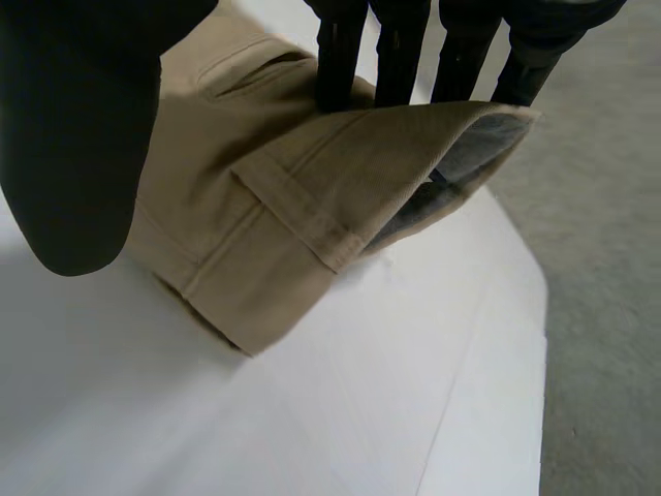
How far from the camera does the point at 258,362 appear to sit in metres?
0.21

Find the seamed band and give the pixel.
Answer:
(289, 207)

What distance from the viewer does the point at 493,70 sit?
1.974ft

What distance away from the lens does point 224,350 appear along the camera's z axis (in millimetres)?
201

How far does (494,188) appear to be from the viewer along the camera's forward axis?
26.89 inches
